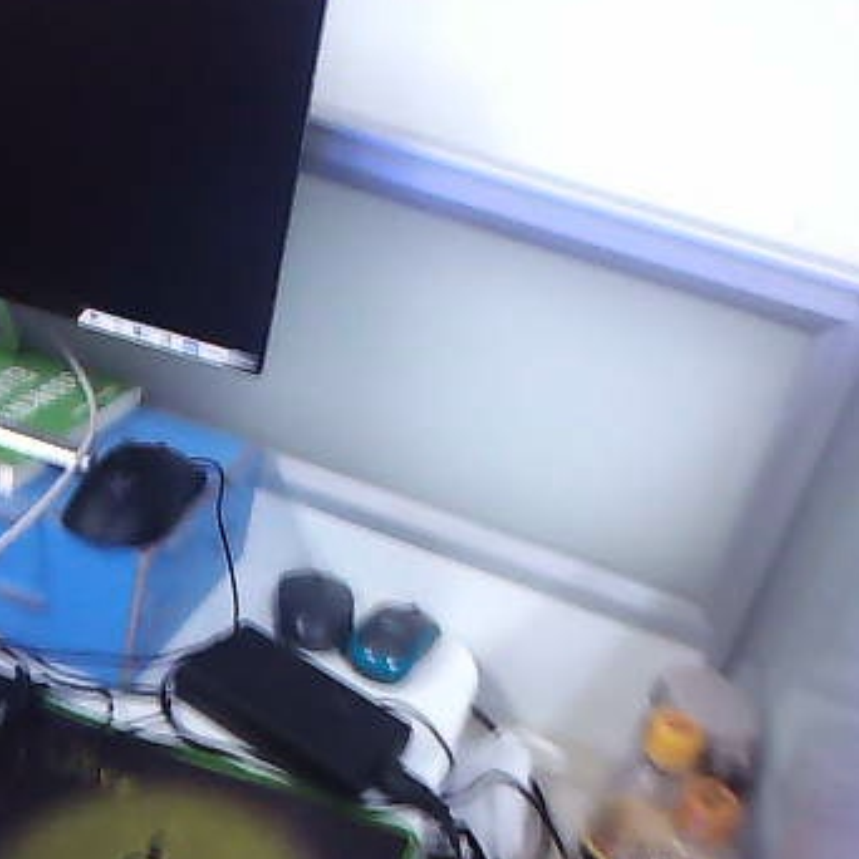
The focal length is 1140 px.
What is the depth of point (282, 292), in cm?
89.8
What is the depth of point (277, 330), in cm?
91.2
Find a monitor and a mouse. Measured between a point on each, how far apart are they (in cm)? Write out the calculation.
Monitor: pixel (8, 71), depth ≈ 75.7 cm
Mouse: pixel (131, 496), depth ≈ 76.8 cm
Difference in the image plane ≈ 29.1 cm
Depth difference = 76.8 - 75.7 = 1.1 cm
Total distance = sqrt(difference in the image plane^2 + depth difference^2) = sqrt(29.1^2 + 1.1^2) = 29.1 cm
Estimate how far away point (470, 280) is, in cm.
85.1
